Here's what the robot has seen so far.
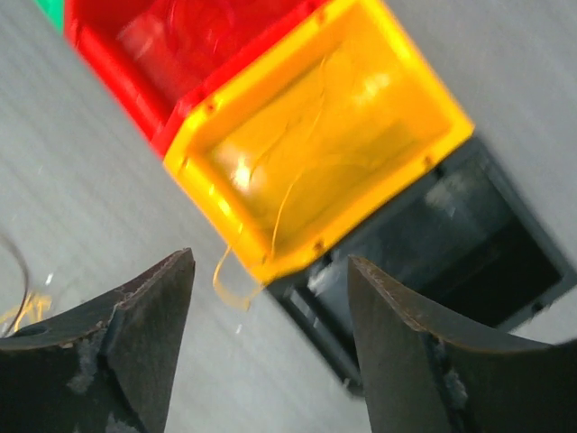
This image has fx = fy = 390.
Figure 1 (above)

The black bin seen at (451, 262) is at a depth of 33.4 cm.
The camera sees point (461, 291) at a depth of 32.6 cm.
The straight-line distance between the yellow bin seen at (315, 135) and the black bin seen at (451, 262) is 15.6 cm.
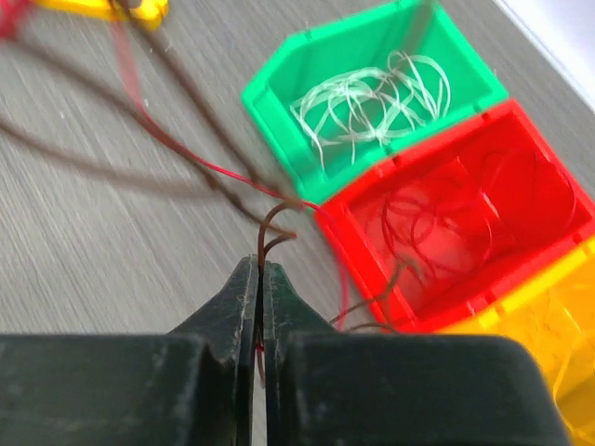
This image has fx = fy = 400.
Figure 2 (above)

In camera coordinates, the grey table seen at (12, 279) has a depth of 29.0 cm.
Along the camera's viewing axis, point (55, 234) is 30.7 cm out.
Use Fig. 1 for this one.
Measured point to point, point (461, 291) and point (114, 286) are 29.7 cm apart.
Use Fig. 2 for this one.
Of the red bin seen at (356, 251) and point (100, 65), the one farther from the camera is point (100, 65).
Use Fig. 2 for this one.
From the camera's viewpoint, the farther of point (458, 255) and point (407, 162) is point (458, 255).
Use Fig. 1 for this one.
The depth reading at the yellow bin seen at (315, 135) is 32.4 cm.
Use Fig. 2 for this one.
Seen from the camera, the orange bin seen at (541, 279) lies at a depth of 28.7 cm.
